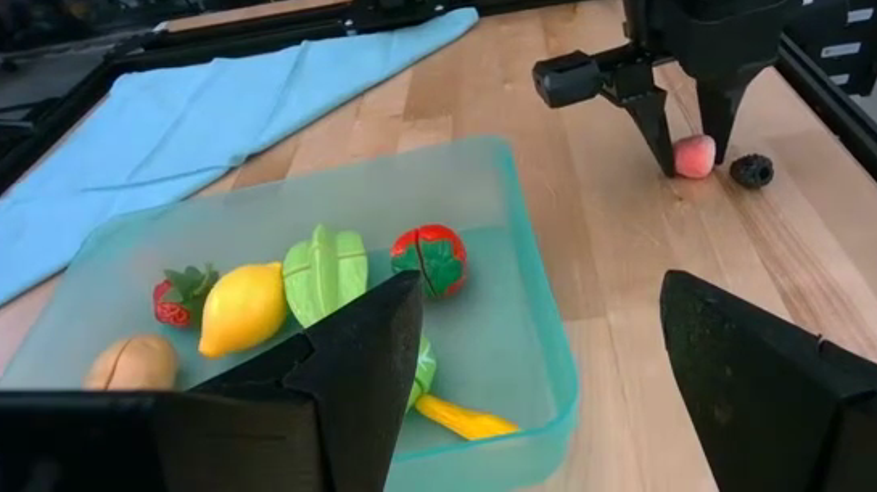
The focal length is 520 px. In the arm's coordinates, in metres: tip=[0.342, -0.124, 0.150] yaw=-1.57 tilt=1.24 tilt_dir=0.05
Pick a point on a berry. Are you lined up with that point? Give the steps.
Berry: at (752, 172)
Spot straight below the gripper: below the image
Gap right in the image: about 0.137 m
Gap up in the image: about 0.199 m
Image right, in the arm's axes = (cos(yaw), sin(yaw)) = (cos(-1.57), sin(-1.57)) = (0.001, -1.000)
Image up, in the arm's axes = (-sin(yaw), cos(yaw)) = (1.000, 0.001)
Move = gap right * image right + gap up * image up = 0.137 * (0.001, -1.000) + 0.199 * (1.000, 0.001) = (0.199, -0.137) m
New position = tip + move = (0.342, -0.124) + (0.199, -0.137) = (0.541, -0.261) m
Length of the move = sqrt(0.199^2 + (-0.137)^2) = 0.242 m
Lined up (within 0.02 m)? 0.242 >= 0.02, so no
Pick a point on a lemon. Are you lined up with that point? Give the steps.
Lemon: at (243, 307)
Spot straight below the gripper: below the image
Gap right in the image: about -0.167 m
Gap up in the image: about 0.114 m
Image right, in the arm's axes = (cos(yaw), sin(yaw)) = (cos(-1.57), sin(-1.57)) = (0.001, -1.000)
Image up, in the arm's axes = (-sin(yaw), cos(yaw)) = (1.000, 0.001)
Move = gap right * image right + gap up * image up = -0.167 * (0.001, -1.000) + 0.114 * (1.000, 0.001) = (0.114, 0.167) m
New position = tip + move = (0.342, -0.124) + (0.114, 0.167) = (0.456, 0.043) m
Length of the move = sqrt(0.114^2 + 0.167^2) = 0.202 m
Lined up (within 0.02 m)? 0.202 >= 0.02, so no
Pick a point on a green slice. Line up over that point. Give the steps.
Green slice: at (329, 274)
Spot straight below the gripper: below the image
Gap right in the image: about -0.120 m
Gap up in the image: about 0.129 m
Image right, in the arm's axes = (cos(yaw), sin(yaw)) = (cos(-1.57), sin(-1.57)) = (0.001, -1.000)
Image up, in the arm's axes = (-sin(yaw), cos(yaw)) = (1.000, 0.001)
Move = gap right * image right + gap up * image up = -0.120 * (0.001, -1.000) + 0.129 * (1.000, 0.001) = (0.129, 0.120) m
New position = tip + move = (0.342, -0.124) + (0.129, 0.120) = (0.471, -0.004) m
Length of the move = sqrt(0.129^2 + 0.120^2) = 0.176 m
Lined up already (within 0.02 m)? 0.176 >= 0.02, so no
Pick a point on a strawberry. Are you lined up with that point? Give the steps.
Strawberry: at (179, 298)
Spot straight below the gripper: below the image
Gap right in the image: about -0.218 m
Gap up in the image: about 0.131 m
Image right, in the arm's axes = (cos(yaw), sin(yaw)) = (cos(-1.57), sin(-1.57)) = (0.001, -1.000)
Image up, in the arm's axes = (-sin(yaw), cos(yaw)) = (1.000, 0.001)
Move = gap right * image right + gap up * image up = -0.218 * (0.001, -1.000) + 0.131 * (1.000, 0.001) = (0.131, 0.218) m
New position = tip + move = (0.342, -0.124) + (0.131, 0.218) = (0.473, 0.094) m
Length of the move = sqrt(0.131^2 + 0.218^2) = 0.254 m
Lined up (within 0.02 m)? 0.254 >= 0.02, so no
